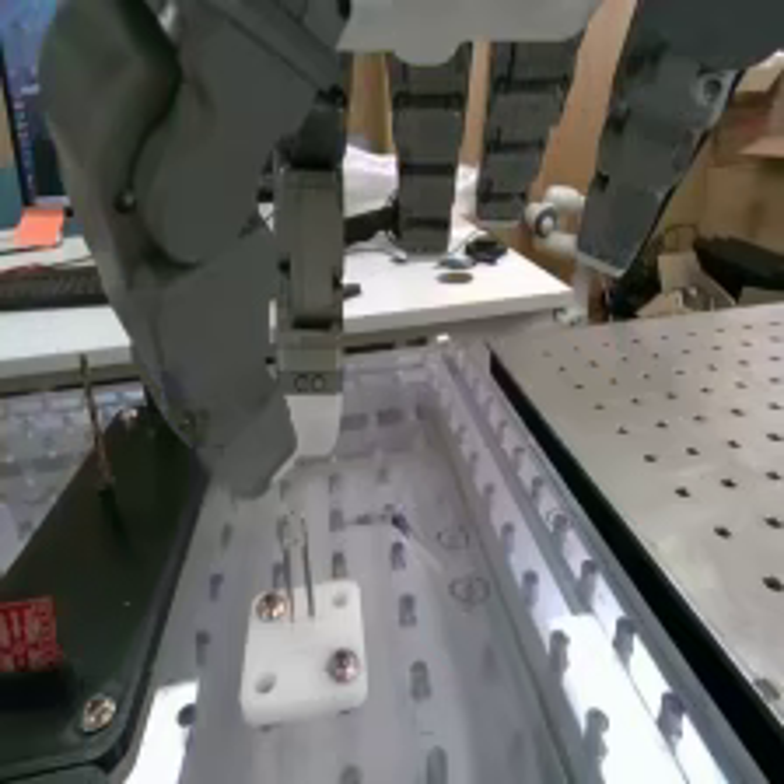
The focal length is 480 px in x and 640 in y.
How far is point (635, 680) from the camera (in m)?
0.15
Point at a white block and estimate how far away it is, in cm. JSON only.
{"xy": [302, 680], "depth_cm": 14.9}
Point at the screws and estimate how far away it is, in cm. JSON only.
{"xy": [344, 666], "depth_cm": 15.1}
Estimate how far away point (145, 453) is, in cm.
25.7
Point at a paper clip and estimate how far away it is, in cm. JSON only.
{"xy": [309, 582], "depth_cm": 17.6}
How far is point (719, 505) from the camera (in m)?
0.22
